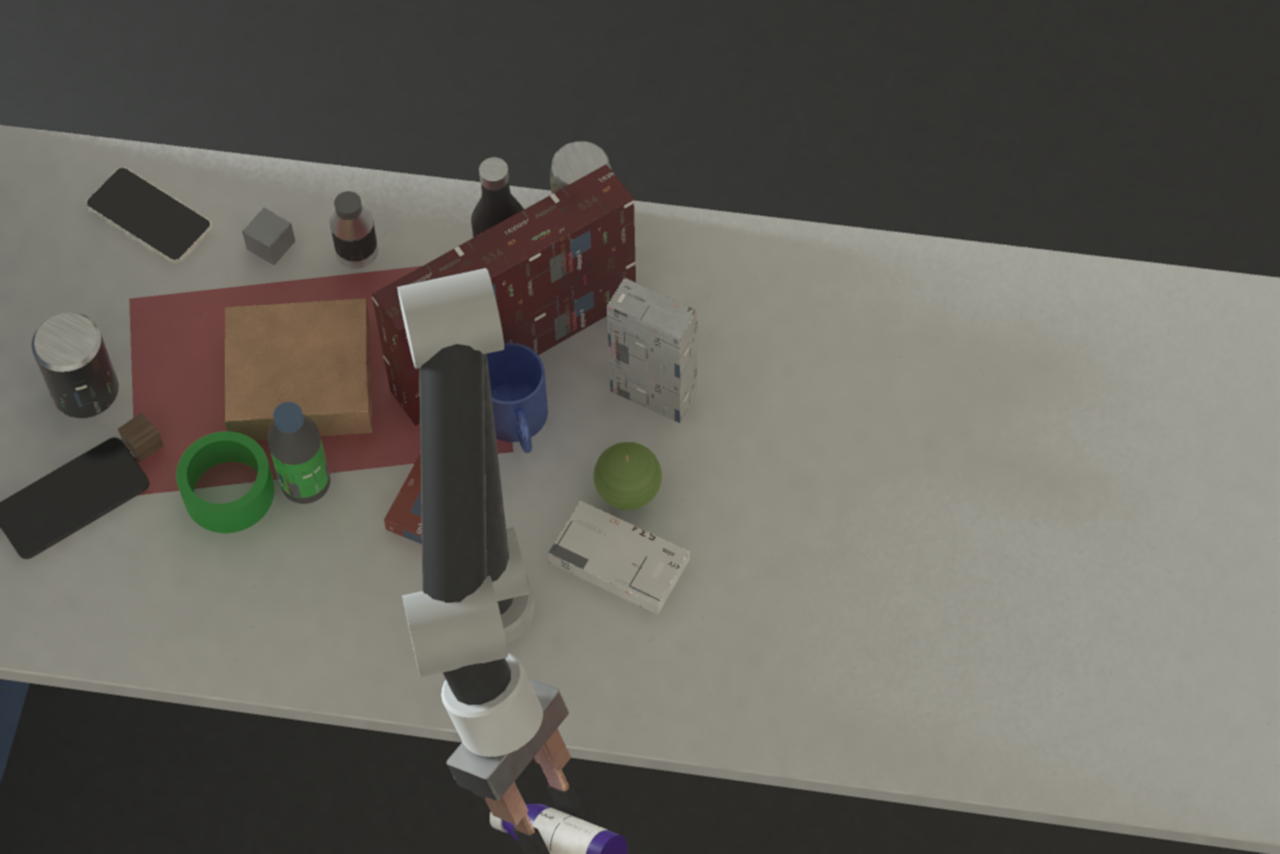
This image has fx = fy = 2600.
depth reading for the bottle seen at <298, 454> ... 270 centimetres
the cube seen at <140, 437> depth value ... 280 centimetres
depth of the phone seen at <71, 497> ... 279 centimetres
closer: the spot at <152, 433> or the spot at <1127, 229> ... The spot at <152, 433>
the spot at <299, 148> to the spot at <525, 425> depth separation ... 133 centimetres
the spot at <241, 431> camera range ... 281 centimetres
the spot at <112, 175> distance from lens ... 300 centimetres
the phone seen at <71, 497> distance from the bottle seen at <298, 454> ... 27 centimetres
